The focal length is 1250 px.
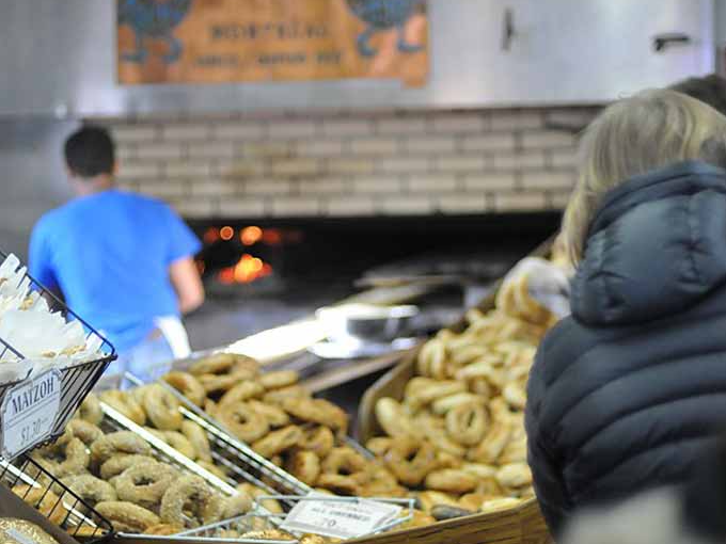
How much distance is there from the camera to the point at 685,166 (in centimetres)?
202

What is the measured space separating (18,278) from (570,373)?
0.99m

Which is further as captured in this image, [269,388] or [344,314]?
[344,314]

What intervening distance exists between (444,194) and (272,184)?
94 centimetres

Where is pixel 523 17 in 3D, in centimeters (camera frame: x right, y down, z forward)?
(83, -131, 643)

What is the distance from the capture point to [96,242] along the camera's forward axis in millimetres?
4965

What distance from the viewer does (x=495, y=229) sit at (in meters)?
7.34

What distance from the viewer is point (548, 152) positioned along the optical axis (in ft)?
22.0

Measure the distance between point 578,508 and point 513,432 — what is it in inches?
77.5

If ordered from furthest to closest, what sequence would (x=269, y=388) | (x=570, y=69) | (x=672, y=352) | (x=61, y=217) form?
(x=570, y=69) > (x=61, y=217) > (x=269, y=388) > (x=672, y=352)

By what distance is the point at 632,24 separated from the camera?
20.9 ft

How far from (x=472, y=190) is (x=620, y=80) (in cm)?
97

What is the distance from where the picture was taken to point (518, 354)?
4.72m

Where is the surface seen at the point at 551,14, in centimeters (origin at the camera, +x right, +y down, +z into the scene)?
(97, -132, 641)

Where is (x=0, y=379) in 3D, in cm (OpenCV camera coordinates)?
(-55, 16, 191)

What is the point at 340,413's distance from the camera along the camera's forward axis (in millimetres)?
3756

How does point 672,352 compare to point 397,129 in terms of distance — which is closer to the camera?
point 672,352

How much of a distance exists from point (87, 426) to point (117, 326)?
2046mm

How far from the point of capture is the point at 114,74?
6660 mm

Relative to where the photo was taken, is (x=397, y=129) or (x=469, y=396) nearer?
(x=469, y=396)

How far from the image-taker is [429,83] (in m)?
6.44

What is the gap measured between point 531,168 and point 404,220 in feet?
2.59

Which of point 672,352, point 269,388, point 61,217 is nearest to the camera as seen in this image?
point 672,352
